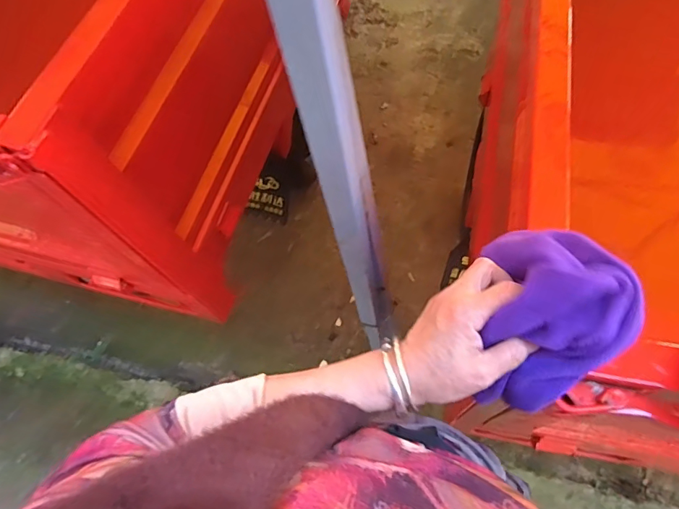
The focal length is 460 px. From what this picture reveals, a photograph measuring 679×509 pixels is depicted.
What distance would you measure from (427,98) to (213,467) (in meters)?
1.711

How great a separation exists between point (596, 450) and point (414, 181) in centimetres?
105.2

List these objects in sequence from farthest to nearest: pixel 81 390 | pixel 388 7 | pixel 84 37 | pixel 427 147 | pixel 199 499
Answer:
1. pixel 388 7
2. pixel 427 147
3. pixel 81 390
4. pixel 84 37
5. pixel 199 499

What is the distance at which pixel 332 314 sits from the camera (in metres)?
1.411

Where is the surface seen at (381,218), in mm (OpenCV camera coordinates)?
(145, -121, 1553)

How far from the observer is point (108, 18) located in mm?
587

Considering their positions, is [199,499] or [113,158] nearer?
[199,499]

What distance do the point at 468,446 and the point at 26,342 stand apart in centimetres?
151.1

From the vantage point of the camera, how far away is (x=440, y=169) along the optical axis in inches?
62.95

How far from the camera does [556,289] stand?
1.022ft

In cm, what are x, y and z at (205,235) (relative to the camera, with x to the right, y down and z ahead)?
(-25.0, -3.6, 90.5)

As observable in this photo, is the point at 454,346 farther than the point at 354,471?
Yes

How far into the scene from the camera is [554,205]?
42.8cm

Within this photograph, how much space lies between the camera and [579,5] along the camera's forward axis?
2.186 metres

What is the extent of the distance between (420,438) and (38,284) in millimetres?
1544

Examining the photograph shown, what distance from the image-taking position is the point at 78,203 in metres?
0.620

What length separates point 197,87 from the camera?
82.2 cm

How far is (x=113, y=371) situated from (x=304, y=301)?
1.903ft

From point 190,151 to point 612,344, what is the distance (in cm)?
74.7

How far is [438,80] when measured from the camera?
69.91 inches

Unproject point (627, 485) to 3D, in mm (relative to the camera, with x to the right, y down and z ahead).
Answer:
(783, 628, 1189)

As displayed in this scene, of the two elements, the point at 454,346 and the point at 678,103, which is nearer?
the point at 454,346

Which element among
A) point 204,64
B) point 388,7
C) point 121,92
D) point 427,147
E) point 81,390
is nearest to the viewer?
point 121,92
